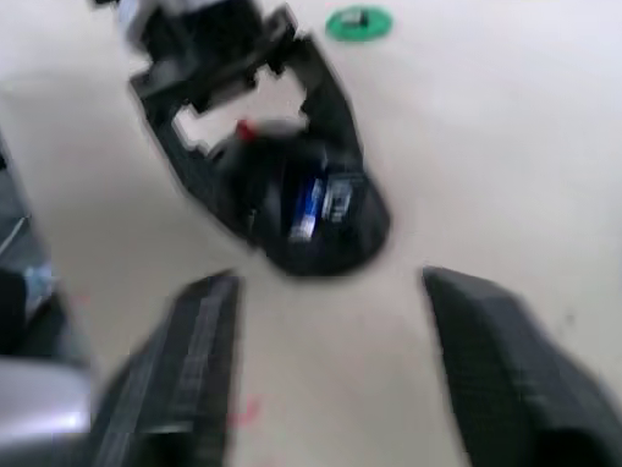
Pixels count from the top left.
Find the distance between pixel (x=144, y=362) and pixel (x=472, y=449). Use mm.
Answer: 53 mm.
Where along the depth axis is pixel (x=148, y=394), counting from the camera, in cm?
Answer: 5.9 cm.
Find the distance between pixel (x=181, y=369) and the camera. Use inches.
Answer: 2.4 in.
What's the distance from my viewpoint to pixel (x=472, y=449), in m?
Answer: 0.075 m.
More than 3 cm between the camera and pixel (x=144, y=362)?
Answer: Yes.
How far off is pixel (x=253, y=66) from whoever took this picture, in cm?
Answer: 21.9 cm.
